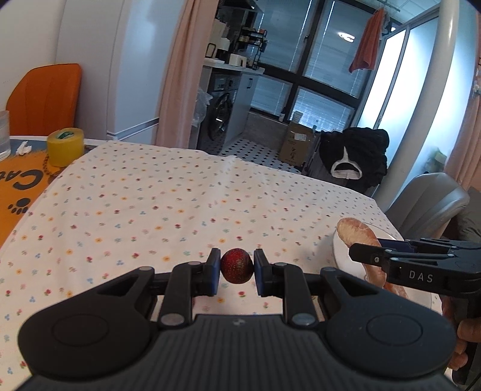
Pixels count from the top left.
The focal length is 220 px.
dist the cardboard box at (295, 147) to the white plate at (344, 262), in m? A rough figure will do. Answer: 2.25 m or so.
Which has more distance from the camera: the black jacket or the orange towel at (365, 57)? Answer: The orange towel, by depth.
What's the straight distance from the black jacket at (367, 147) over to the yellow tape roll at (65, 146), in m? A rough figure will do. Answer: Somewhere around 1.28 m.
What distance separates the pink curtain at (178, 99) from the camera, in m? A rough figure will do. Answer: The pink curtain at (178, 99) sits about 1.05 m away.
